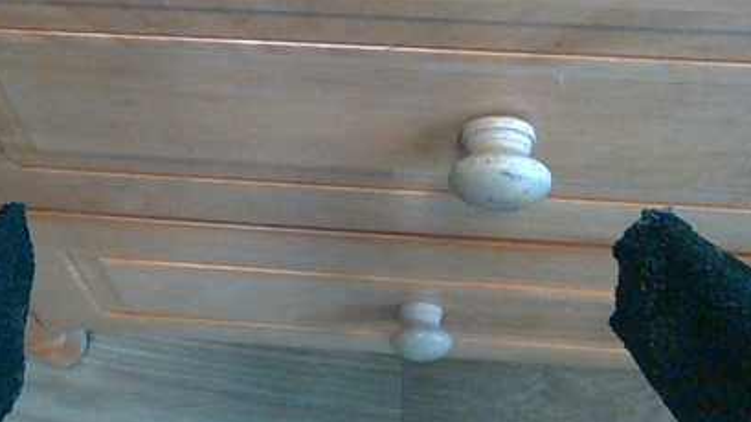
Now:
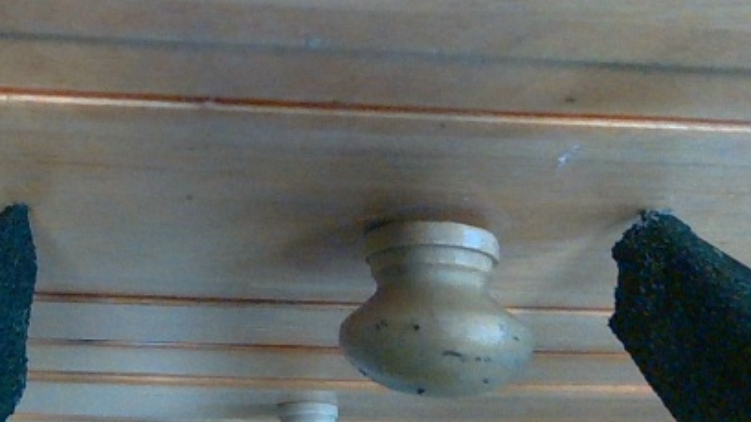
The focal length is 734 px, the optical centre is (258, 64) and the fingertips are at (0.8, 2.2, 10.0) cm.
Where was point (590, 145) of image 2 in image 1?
[573, 69]
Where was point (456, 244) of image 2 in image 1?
[508, 127]
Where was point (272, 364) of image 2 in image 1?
[395, 256]
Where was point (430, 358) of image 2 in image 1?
[495, 176]
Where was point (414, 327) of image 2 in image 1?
[487, 162]
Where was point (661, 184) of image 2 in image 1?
[618, 95]
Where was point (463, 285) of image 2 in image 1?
[514, 147]
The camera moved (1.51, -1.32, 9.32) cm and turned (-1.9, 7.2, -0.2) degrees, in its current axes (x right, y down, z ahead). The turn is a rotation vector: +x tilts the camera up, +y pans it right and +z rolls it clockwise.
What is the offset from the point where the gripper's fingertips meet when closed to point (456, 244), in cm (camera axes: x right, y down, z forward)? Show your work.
Same point in image 1: (508, 127)
Lens distortion: small
With the camera's turn undone = (508, 127) rotated by (1.9, -7.2, 0.2) degrees = (408, 101)
Disparity in y = 101 - 244 = -143 px
Pixels from centre = 101 - 64 = 37 px
Depth = (focal length * move down - pixels from centre * move ahead) / disparity = (734 * (-1.32) - 37 * 9.32) / (-143) = (-968.88 - 344.84) / (-143) = -1313.72 / (-143) = 9.2 cm
Right of the camera = (x - centre x) * depth / focal length = (456 - 258) * 9.2 / 734 = 2.5 cm
Down from the camera = (y - centre y) * depth / focal length = (244 - 64) * 9.2 / 734 = 2.3 cm
From the fingertips = (right, down, depth) - fingertips = (2.5, 2.3, 9.2) - (0.8, 2.2, 10.0) = (1.7, 0.1, -0.8) cm
Would the fingertips close on that exact spot? yes
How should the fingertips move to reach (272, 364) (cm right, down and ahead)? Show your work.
Same point in image 1: (395, 256)
Lens distortion: small
With the camera's turn undone = (395, 256) rotated by (1.9, -7.2, 0.2) degrees = (300, 228)
Disparity in y = 228 - 364 = -136 px
Pixels from centre = 228 - 64 = 164 px
Depth = (focal length * move down - pixels from centre * move ahead) / disparity = (734 * (-1.32) - 164 * 9.32) / (-136) = (-968.88 - 1528.48) / (-136) = -2497.36 / (-136) = 18.4 cm
Right of the camera = (x - centre x) * depth / focal length = (272 - 258) * 18.4 / 734 = 0.4 cm
Down from the camera = (y - centre y) * depth / focal length = (364 - 64) * 18.4 / 734 = 7.5 cm
From the fingertips = (right, down, depth) - fingertips = (0.4, 7.5, 18.4) - (0.8, 2.2, 10.0) = (-0.4, 5.3, 8.4) cm
Would the fingertips close on that exact spot? no
